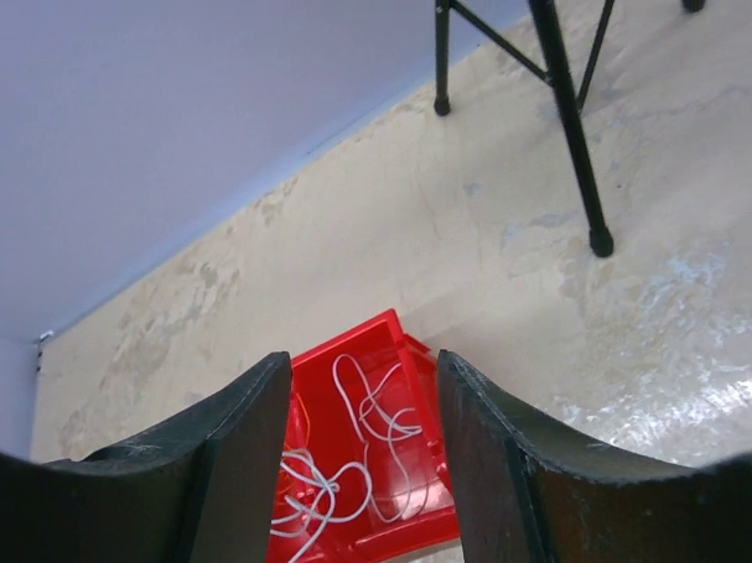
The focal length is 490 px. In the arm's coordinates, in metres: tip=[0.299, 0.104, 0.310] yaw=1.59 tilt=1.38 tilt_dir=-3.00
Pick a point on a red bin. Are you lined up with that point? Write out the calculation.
Red bin: at (385, 514)
Going straight down, the gripper lands at: (566, 476)
Gap right in the image ≈ -0.156 m
Gap up in the image ≈ -0.021 m
Image right, in the arm's axes = (cos(yaw), sin(yaw)) = (cos(1.59), sin(1.59)) = (-0.019, 1.000)
Image up, in the arm's axes = (-sin(yaw), cos(yaw)) = (-1.000, -0.019)
Move = gap right × image right + gap up × image up = -0.156 × (-0.019, 1.000) + (-0.021) × (-1.000, -0.019) = (0.024, -0.156) m
Goal = tip + move = (0.299, 0.104) + (0.024, -0.156) = (0.323, -0.052) m
Length of the move = √(0.024² + (-0.156)²) = 0.158 m
Lined up (within 0.02 m)? 0.158 ≥ 0.02, so no
